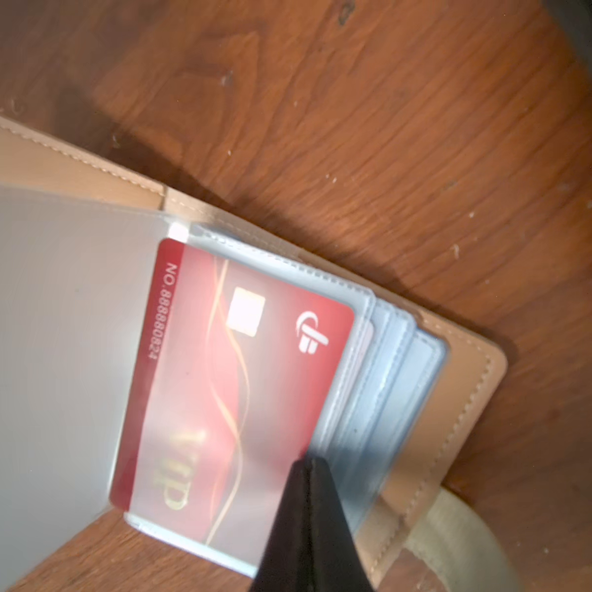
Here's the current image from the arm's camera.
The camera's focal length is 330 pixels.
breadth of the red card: 0.054 metres
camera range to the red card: 0.092 metres
